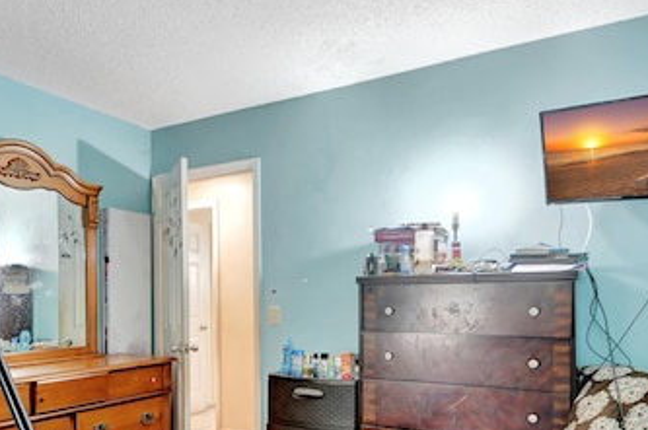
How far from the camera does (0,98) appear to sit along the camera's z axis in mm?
3070

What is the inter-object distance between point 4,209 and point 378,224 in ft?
7.20

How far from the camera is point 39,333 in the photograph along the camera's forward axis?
3.11 m

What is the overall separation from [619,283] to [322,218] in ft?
5.21

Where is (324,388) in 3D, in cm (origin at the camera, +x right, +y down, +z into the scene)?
(-1, 94, 301)

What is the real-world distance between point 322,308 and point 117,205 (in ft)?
5.33

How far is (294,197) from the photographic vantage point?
3.69 m

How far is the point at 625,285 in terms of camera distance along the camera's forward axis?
9.50ft

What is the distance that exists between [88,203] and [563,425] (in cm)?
293

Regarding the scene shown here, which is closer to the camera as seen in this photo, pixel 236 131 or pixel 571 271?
pixel 571 271

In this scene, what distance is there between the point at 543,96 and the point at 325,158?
1.22 metres

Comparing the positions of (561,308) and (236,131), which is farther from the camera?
(236,131)

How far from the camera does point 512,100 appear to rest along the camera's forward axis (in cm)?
320

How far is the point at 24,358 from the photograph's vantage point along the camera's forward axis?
9.78ft

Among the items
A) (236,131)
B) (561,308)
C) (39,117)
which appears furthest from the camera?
(236,131)

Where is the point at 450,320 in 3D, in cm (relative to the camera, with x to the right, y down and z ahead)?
(58, 51, 278)

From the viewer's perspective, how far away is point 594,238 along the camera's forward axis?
296 centimetres

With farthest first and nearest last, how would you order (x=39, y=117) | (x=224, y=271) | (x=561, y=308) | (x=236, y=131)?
(x=224, y=271) > (x=236, y=131) > (x=39, y=117) > (x=561, y=308)

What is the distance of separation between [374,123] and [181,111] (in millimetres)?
1353

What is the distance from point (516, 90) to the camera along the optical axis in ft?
10.5

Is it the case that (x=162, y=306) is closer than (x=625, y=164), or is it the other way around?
(x=625, y=164)

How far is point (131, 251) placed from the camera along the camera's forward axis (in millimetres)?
3819

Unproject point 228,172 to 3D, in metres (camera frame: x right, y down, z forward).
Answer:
(-0.69, -0.29, 3.92)
